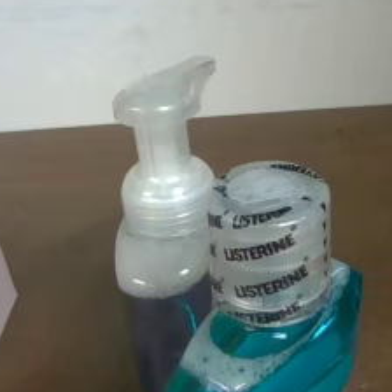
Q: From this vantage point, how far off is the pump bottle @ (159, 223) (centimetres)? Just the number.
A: 24.1
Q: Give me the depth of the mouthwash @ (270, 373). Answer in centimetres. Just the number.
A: 14.5
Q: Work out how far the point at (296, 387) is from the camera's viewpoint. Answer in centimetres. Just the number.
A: 15.0
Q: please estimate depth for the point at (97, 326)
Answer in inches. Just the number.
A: 14.2
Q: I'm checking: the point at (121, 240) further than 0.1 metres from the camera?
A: yes
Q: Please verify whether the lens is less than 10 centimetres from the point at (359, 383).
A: no
